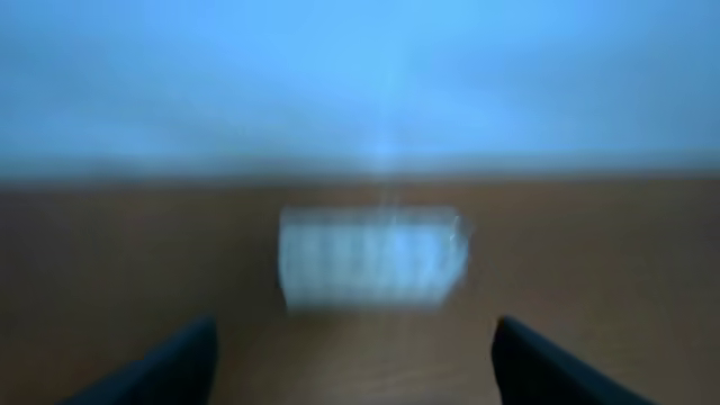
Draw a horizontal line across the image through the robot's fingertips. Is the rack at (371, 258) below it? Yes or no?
No.

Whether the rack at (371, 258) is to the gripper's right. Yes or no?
yes

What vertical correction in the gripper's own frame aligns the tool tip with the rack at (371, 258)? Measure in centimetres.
It's 12.6cm down in the gripper's frame.

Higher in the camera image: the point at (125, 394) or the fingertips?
The fingertips are higher in the camera image.

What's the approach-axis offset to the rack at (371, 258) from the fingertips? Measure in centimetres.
21.8cm ahead.

